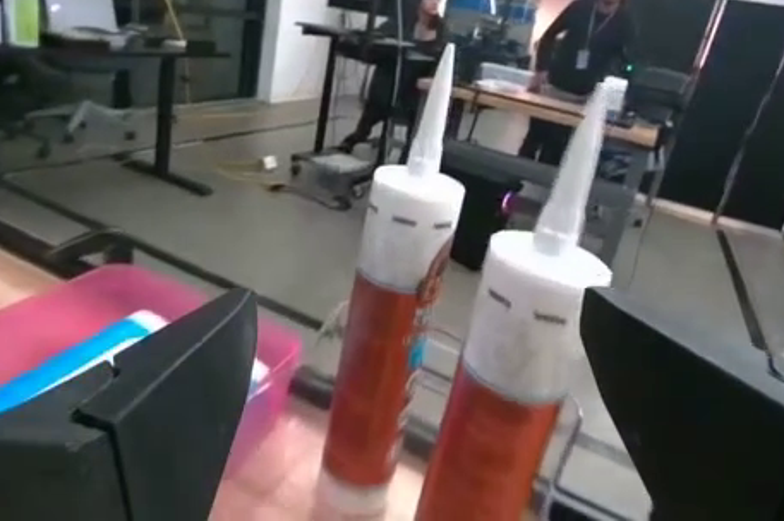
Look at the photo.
**Would a block dropped immediately to the image-right of the tube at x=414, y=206 crowd the space between the tube and the nozzle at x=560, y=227?**
yes

**Would it be false to say the tube is to the right of the nozzle from the camera's view?**
yes

